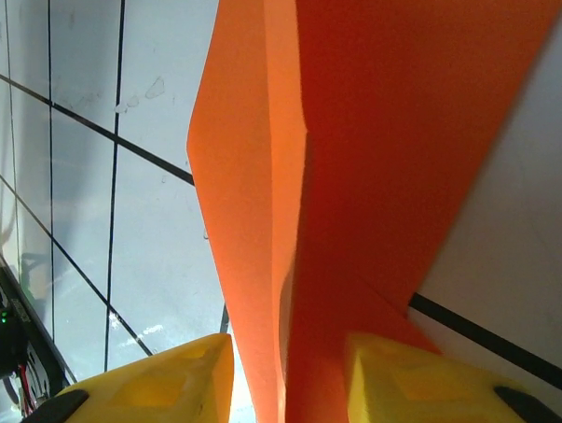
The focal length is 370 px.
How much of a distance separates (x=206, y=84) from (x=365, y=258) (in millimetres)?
81

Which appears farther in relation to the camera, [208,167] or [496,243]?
[208,167]

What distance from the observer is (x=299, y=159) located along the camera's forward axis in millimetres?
97

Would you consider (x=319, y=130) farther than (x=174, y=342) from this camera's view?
No

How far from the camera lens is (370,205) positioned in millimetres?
90

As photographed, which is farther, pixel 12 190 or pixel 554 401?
pixel 12 190

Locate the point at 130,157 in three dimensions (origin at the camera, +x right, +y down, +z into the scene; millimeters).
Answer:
(-72, -26, 176)

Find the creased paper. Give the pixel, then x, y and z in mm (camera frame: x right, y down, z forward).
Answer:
[354, 128], at (18, -20, 89)

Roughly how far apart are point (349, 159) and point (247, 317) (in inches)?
2.68

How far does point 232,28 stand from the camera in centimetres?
11.6

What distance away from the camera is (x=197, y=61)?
134 millimetres

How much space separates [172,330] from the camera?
0.553ft

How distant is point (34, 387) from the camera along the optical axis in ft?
1.12

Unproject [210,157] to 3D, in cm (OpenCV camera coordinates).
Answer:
(-2.5, -1.9, 13.1)

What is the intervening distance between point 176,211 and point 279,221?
0.06m

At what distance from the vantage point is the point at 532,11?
0.07 meters

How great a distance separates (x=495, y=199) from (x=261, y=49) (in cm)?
7.4

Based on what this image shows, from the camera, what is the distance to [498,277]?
76 millimetres
